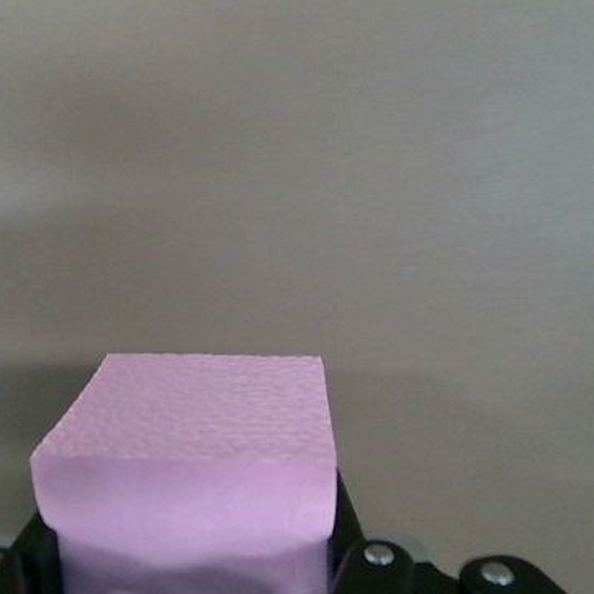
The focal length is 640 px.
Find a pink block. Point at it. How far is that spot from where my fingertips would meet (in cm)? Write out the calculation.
Where the fingertips would meet: pixel (202, 493), depth ≈ 16.4 cm
Pink block: pixel (184, 477), depth ≈ 12.0 cm
Ahead = object depth − fingertip depth = 12.0 − 16.4 = -4.4 cm
Right of the fingertips ≈ -0.1 cm
Down from the fingertips ≈ -1.9 cm
Distance = √(ahead² + right² + down²) = √((-4.4)² + (-0.1)² + (-1.9)²) = 4.8 cm
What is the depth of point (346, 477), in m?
0.247
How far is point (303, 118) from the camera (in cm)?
25.1
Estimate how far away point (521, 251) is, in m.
0.235
